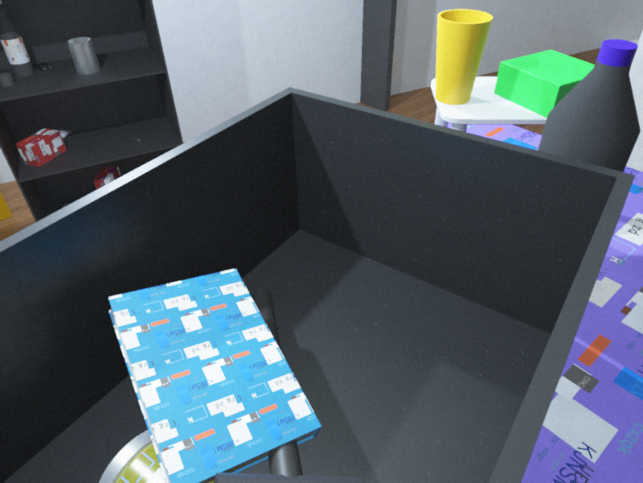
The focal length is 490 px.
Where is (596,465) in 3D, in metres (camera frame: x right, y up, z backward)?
(0.261, -0.212, -0.464)

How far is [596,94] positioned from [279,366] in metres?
0.395

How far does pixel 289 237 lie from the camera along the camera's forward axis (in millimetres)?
737

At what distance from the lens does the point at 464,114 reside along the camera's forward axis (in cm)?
62.0

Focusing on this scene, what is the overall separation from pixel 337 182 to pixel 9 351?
410mm

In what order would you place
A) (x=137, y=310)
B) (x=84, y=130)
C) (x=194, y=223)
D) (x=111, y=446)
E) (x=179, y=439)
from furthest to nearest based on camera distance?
(x=84, y=130), (x=194, y=223), (x=111, y=446), (x=137, y=310), (x=179, y=439)

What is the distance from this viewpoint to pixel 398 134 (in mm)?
559

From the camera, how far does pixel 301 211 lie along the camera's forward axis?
728 mm

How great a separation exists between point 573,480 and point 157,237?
0.467 metres

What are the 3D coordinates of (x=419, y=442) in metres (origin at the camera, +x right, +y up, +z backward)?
(0.097, -0.197, -0.482)

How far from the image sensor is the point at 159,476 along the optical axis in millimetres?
372

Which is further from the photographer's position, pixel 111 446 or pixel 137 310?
pixel 111 446

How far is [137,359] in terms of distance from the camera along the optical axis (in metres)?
0.406

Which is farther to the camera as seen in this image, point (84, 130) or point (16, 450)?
point (84, 130)

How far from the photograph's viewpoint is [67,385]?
18.96 inches

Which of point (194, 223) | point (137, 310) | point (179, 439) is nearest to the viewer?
point (179, 439)

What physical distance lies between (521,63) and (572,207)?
0.248 m

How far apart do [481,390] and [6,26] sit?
5.648 ft

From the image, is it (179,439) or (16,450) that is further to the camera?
(16,450)

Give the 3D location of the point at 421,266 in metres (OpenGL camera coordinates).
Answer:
(0.132, -0.033, -0.647)

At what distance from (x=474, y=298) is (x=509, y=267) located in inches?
2.89

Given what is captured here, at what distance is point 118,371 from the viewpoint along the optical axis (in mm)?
534

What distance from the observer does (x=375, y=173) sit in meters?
0.608
